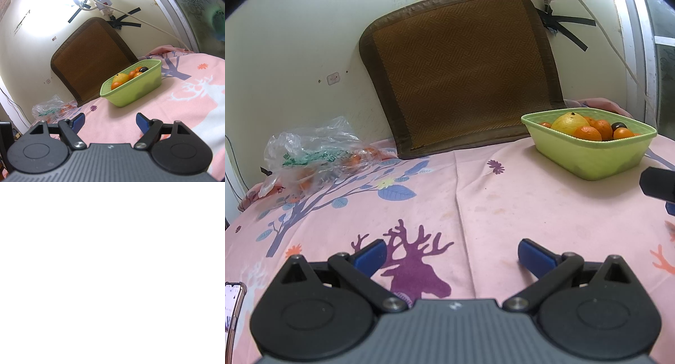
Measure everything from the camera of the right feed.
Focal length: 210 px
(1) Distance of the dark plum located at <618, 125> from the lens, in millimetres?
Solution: Roughly 216 mm.
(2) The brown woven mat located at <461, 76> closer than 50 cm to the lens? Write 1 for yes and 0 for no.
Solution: 1
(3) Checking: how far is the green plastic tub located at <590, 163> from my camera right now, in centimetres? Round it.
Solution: That's 19 cm.
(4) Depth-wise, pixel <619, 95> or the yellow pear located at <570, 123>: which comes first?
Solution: Should be the yellow pear located at <570, 123>.
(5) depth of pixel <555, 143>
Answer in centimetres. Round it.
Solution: I'd estimate 22 cm.
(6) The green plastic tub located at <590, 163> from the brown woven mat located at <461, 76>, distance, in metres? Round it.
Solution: Close to 0.30 m.
